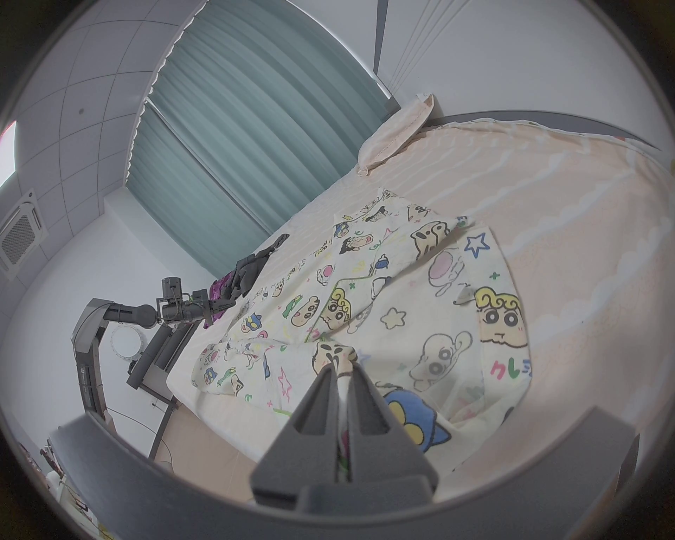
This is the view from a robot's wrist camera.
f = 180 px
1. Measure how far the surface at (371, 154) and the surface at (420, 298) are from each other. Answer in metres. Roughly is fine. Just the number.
0.69
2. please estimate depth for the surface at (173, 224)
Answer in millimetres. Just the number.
2090
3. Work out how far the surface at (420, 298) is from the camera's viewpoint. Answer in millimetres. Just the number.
155
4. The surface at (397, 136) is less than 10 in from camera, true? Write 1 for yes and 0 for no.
0
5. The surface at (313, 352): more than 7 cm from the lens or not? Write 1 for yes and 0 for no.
1
